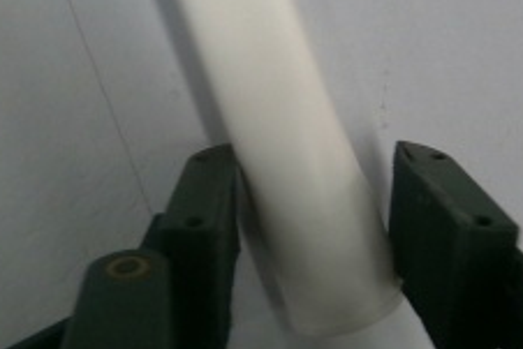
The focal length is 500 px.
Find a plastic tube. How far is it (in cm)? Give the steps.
Position in the image: (306, 181)
Endpoints: (223, 115), (321, 81)
Apparent span = sqrt((321 - 223)**2 + (115 - 81)**2) = 104 px
Actual span ~ 2.0 cm
Distance from the camera = focal length * actual span / apparent span = 500 * 2.0 / 104 = 9.6 cm
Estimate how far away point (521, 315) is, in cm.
6.6
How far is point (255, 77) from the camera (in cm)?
9.1
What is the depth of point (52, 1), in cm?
10.5
